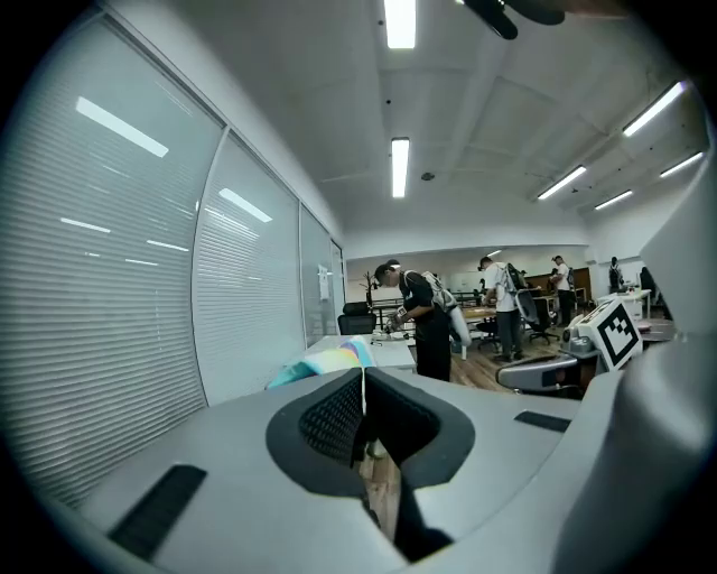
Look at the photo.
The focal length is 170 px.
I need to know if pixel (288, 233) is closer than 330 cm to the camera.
Yes.
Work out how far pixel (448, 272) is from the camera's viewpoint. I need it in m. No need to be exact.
4.55
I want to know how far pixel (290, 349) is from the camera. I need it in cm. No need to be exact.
135
